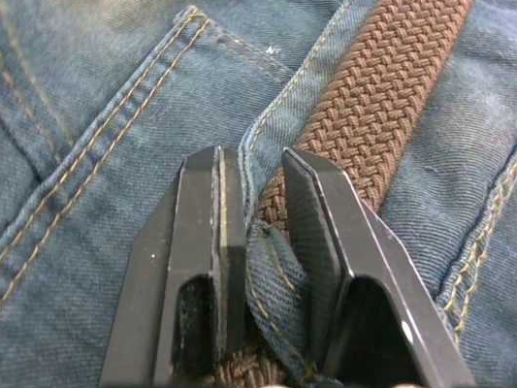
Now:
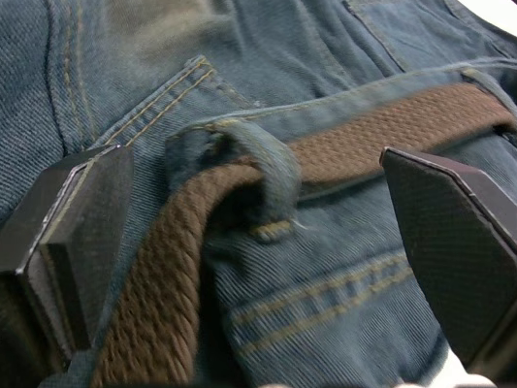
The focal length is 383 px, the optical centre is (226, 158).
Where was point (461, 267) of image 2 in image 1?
on the gripper
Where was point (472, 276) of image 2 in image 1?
on the gripper
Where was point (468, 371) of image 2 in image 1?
on the gripper
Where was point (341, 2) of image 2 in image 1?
out of view
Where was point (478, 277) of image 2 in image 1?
on the gripper
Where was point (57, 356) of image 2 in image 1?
on the gripper
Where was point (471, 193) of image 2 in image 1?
on the gripper
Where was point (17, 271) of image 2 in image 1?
on the gripper
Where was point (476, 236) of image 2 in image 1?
on the gripper
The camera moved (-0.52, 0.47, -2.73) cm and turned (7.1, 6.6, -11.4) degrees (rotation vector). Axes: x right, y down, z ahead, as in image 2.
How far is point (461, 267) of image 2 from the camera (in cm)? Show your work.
Same point in image 1: it moves with the camera, so can't triangulate
Estimated depth ≈ 7.1 cm
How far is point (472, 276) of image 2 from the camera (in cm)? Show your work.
Same point in image 1: it moves with the camera, so can't triangulate
Estimated depth ≈ 6.8 cm
